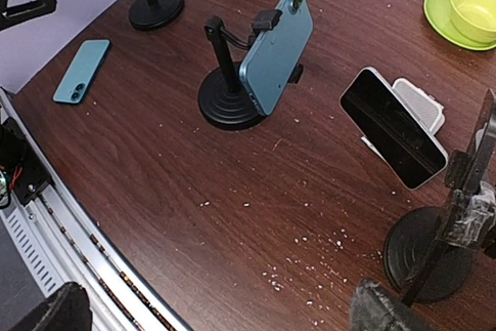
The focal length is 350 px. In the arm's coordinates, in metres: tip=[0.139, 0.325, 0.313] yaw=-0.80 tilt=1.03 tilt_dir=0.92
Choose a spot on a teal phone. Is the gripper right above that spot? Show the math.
Teal phone: at (267, 68)
Going straight down, the gripper lands at: (284, 316)
Error right in the picture ≈ 0.016 m (measured parallel to the ground, though from here the point appears left of the landing spot)
Error up in the picture ≈ 0.222 m
Picture right, in the arm's axes = (cos(yaw), sin(yaw)) = (cos(-0.80), sin(-0.80)) = (0.697, -0.717)
Picture up, in the arm's axes = (-sin(yaw), cos(yaw)) = (0.717, 0.697)
Move = error right × picture right + error up × picture up = 0.016 × (0.697, -0.717) + 0.222 × (0.717, 0.697) = (0.170, 0.143) m
New position = tip + move = (0.139, 0.325) + (0.170, 0.143) = (0.309, 0.468) m
Length of the move = √(0.170² + 0.143²) = 0.222 m
Lined up (within 0.02 m)? 0.222 ≥ 0.02, so no
